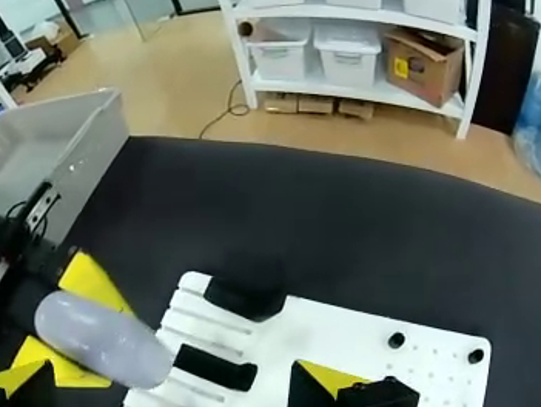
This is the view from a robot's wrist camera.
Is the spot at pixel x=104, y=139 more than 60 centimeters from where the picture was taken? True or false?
False

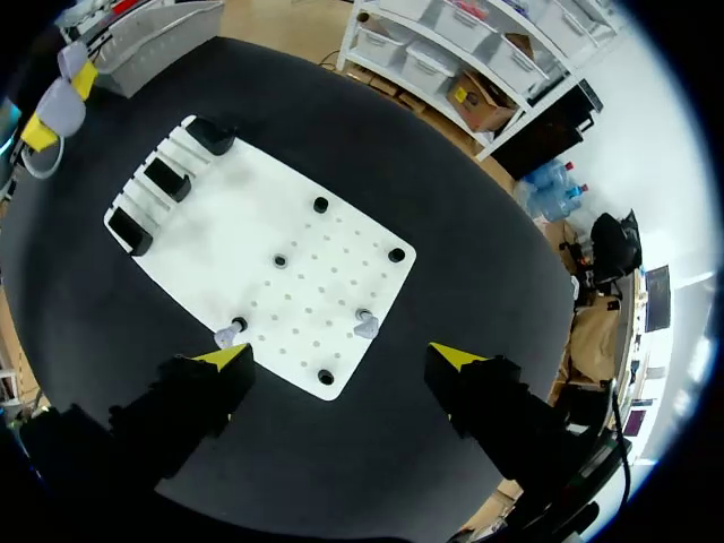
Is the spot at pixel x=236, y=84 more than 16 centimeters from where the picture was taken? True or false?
True

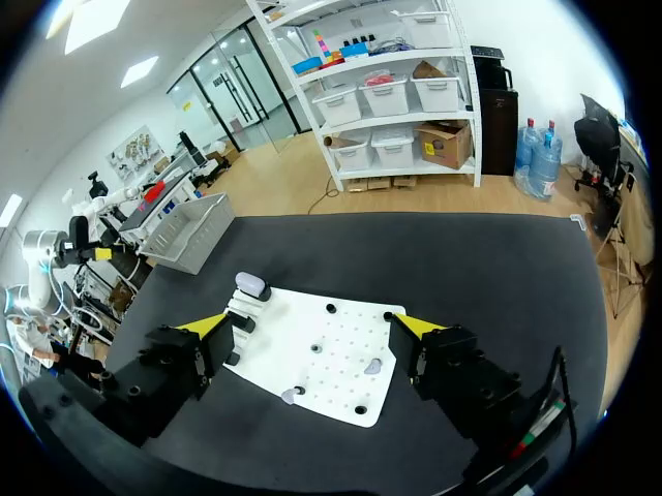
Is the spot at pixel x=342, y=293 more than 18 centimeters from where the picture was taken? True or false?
True

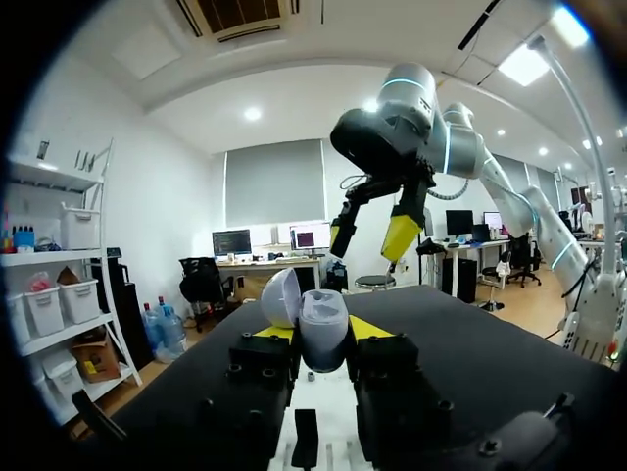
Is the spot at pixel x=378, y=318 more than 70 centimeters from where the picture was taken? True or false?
False

